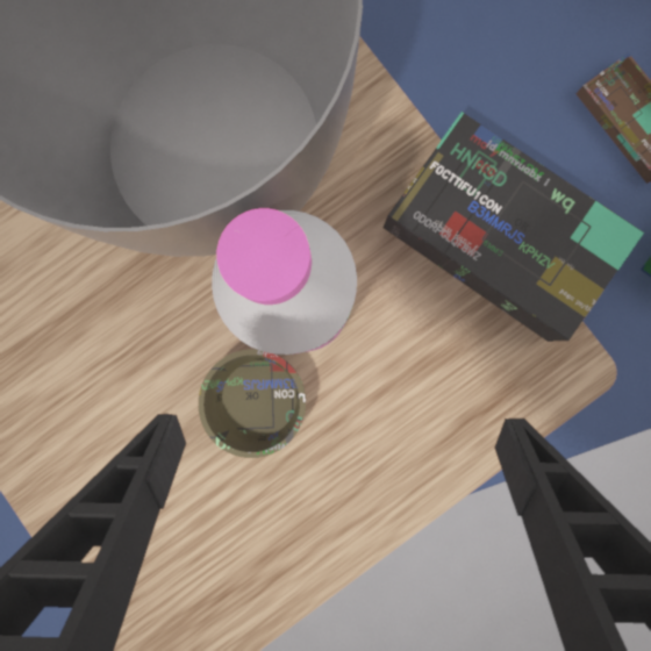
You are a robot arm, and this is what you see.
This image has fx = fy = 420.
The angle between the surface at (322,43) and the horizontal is 78°.
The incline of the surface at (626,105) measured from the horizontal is 0°.
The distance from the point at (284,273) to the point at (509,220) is 21 cm.
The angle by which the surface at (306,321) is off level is 61°.
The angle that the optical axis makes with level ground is 87°.
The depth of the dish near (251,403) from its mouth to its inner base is 3 cm.
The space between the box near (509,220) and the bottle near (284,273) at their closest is 5 cm.
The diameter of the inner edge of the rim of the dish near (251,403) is 7 cm.
